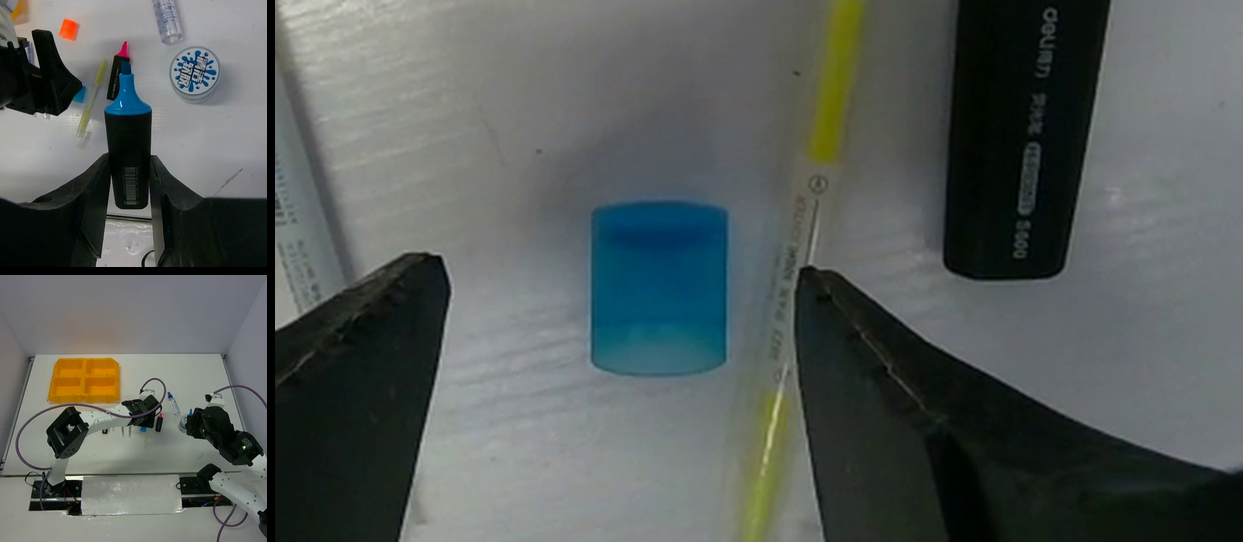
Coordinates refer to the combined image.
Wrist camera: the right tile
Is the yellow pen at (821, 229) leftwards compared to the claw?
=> no
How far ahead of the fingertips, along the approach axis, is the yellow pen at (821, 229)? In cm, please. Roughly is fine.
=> 3 cm
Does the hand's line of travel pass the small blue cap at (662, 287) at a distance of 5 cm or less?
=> yes
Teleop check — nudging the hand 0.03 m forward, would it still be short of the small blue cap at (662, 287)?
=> no
